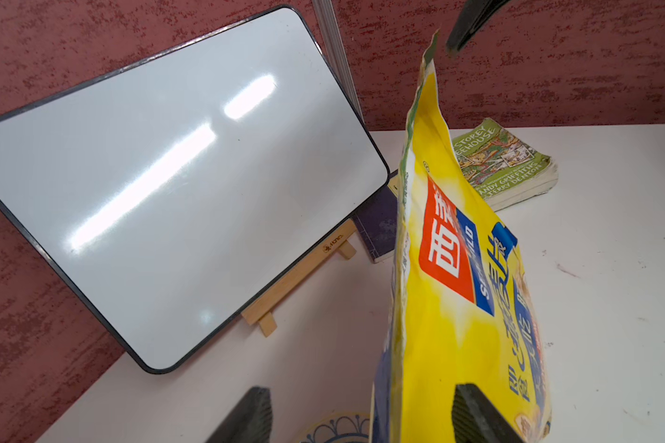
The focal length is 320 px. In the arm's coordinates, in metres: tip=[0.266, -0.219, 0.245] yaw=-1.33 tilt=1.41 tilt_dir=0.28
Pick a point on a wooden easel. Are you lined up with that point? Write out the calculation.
Wooden easel: pixel (257, 313)
Spot straight below the gripper: (375, 421)
Offset right in the image: about -0.189 m
Offset up in the image: about 0.210 m
Image right, in the arm's axes = (cos(yaw), sin(yaw)) = (cos(-1.33), sin(-1.33)) = (0.238, -0.971)
Image up, in the arm's axes = (-sin(yaw), cos(yaw)) = (0.971, 0.238)
Move = offset right * image right + offset up * image up = -0.189 * (0.238, -0.971) + 0.210 * (0.971, 0.238) = (0.159, 0.233) m
Target = tip + move = (0.266, -0.219) + (0.159, 0.233) = (0.425, 0.014) m
Distance to move = sqrt(0.159^2 + 0.233^2) = 0.282 m
Lined up (within 0.02 m)? 0.282 >= 0.02, so no
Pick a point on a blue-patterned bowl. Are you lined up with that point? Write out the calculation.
Blue-patterned bowl: pixel (335, 441)
Spot straight below the gripper: (375, 421)
Offset right in the image: about -0.082 m
Offset up in the image: about 0.070 m, ignoring height (the point only appears below the landing spot because of the viewpoint)
Image right, in the arm's axes = (cos(yaw), sin(yaw)) = (cos(-1.33), sin(-1.33)) = (0.238, -0.971)
Image up, in the arm's axes = (-sin(yaw), cos(yaw)) = (0.971, 0.238)
Move = offset right * image right + offset up * image up = -0.082 * (0.238, -0.971) + 0.070 * (0.971, 0.238) = (0.048, 0.096) m
Target = tip + move = (0.266, -0.219) + (0.048, 0.096) = (0.314, -0.123) m
Distance to move = sqrt(0.048^2 + 0.096^2) = 0.107 m
Lined up (within 0.02 m)? 0.107 >= 0.02, so no
